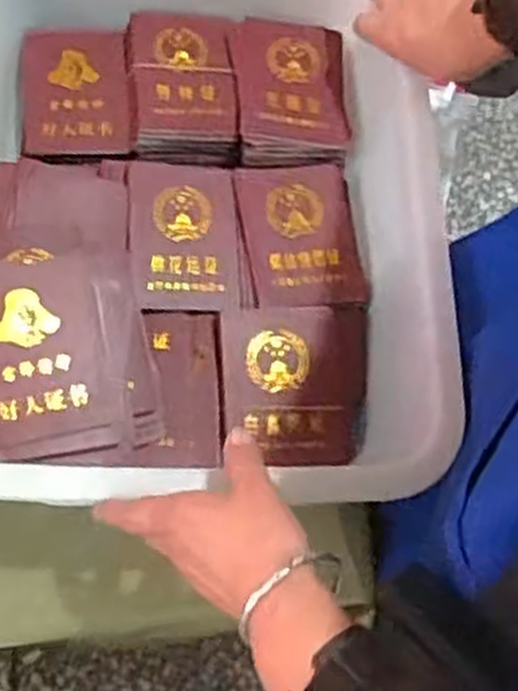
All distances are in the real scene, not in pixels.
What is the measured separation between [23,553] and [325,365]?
260 millimetres

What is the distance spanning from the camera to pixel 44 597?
639 mm

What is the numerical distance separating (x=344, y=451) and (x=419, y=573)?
8.52 inches

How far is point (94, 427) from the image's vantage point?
58.4 centimetres

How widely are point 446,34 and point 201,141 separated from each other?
21.0cm

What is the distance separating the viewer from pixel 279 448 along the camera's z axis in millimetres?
645

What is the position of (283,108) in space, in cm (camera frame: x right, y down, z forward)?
(2.0, -19.4, 72.5)

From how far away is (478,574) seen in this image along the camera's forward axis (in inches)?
15.86

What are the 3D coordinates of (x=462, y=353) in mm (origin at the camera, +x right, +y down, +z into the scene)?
(130, 5, 590)

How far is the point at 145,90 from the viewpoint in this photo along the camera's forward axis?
28.49 inches

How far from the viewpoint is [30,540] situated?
64.6cm

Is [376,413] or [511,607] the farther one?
[376,413]

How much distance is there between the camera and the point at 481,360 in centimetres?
55.2

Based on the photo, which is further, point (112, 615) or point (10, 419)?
point (112, 615)

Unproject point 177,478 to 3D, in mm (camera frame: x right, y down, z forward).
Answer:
(-49, 79, 536)

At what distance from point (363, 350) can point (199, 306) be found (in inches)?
4.99

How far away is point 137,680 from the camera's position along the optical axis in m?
1.147

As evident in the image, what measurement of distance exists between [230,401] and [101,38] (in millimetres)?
344

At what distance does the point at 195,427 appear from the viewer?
64.1 cm

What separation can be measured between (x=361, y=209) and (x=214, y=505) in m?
0.322

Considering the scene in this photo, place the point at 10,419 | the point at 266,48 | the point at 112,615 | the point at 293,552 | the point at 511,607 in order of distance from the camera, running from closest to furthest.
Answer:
the point at 511,607, the point at 293,552, the point at 10,419, the point at 112,615, the point at 266,48

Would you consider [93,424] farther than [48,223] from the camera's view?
No

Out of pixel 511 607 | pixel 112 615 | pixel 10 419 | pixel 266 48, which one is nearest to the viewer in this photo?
pixel 511 607
